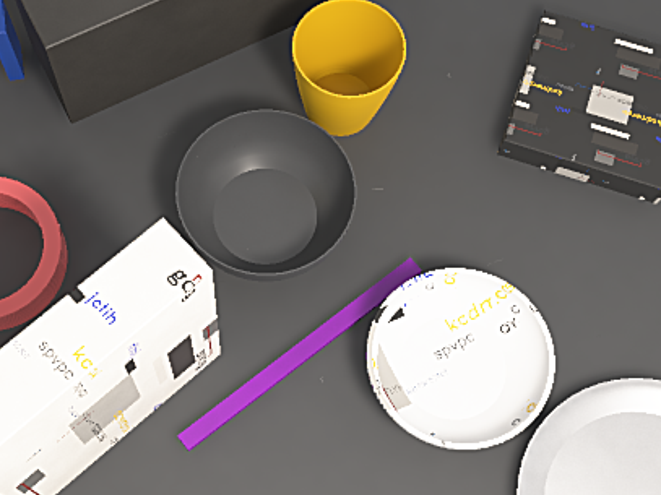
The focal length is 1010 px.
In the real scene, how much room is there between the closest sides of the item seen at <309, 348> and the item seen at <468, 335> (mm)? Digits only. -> 15
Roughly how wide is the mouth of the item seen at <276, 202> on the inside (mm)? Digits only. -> 111
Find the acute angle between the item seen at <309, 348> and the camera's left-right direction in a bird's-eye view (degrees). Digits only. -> 40
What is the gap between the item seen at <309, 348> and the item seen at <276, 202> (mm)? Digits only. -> 34
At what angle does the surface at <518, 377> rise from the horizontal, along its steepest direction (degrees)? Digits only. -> 34
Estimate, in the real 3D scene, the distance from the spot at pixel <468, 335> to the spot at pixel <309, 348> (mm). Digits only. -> 101
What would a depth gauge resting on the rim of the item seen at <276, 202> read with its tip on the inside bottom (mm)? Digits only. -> 39
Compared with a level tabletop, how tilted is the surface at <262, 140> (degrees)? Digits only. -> 55
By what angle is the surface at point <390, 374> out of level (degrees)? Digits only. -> 33
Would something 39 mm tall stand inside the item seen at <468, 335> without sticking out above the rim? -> no
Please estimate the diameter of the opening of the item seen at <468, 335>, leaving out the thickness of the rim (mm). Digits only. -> 107
